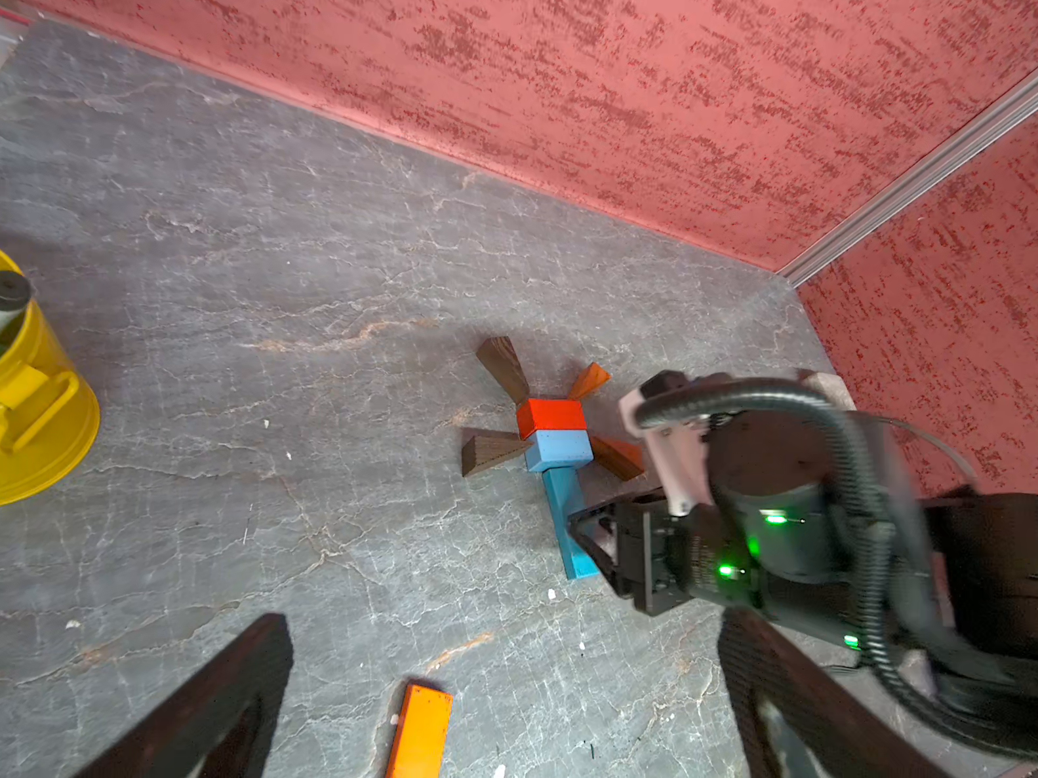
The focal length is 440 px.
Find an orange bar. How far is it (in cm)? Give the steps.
Position in the image: (425, 708)
Edge pixels: (397, 730), (445, 741)
Size in the image = √((445 - 397)² + (741 - 730)²) = 49 px
True size ≈ 3.1 cm
Depth = focal length · true size / size in the image = 440 · 3.1 / 49 = 27.8 cm
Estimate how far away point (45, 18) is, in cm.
40.7
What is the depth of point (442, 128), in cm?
57.2
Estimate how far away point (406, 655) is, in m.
0.303
